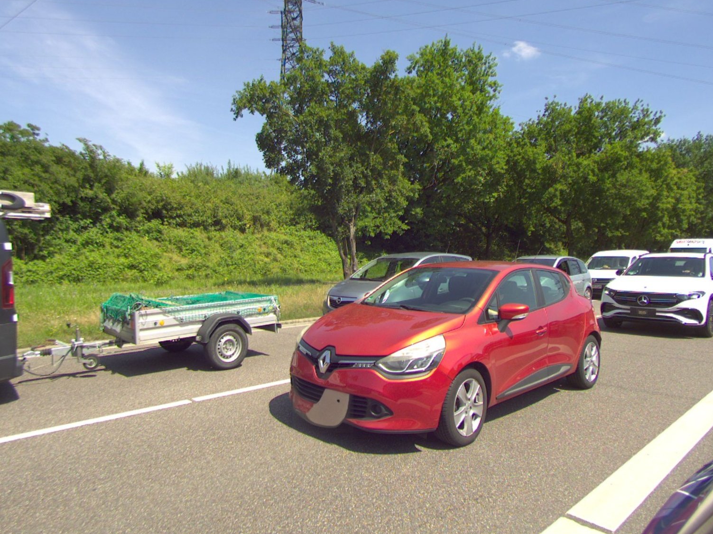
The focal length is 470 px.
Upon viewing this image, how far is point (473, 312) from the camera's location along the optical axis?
4165mm

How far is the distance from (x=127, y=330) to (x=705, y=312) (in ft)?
32.8

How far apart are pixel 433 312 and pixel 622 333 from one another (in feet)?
23.5

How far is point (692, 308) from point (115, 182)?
67.2ft

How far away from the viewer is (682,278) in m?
9.96

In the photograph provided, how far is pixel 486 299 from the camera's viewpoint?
4305 mm

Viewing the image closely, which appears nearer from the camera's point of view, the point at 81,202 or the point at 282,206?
the point at 81,202

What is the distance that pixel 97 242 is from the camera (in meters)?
17.6

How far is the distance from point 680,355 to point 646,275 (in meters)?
3.31

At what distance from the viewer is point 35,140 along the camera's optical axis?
16101mm

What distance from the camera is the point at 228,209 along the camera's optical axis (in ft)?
81.6

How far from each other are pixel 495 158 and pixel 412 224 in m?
6.70

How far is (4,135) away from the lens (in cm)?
1727

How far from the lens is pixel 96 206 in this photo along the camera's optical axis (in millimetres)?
18467

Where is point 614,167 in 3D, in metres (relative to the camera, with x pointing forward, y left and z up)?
(28.38, -14.65, 5.54)

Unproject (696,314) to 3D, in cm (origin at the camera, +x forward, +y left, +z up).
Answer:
(945, -630, -85)

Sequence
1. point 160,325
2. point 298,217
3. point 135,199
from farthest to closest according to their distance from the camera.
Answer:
1. point 298,217
2. point 135,199
3. point 160,325

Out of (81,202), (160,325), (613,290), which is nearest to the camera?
(160,325)

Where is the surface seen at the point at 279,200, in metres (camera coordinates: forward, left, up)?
(28.34, 4.75, 3.89)

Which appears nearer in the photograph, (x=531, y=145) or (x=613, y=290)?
(x=613, y=290)

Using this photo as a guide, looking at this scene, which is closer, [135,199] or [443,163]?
[135,199]

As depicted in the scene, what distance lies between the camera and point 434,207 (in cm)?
3030

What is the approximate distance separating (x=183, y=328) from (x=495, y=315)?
383 cm
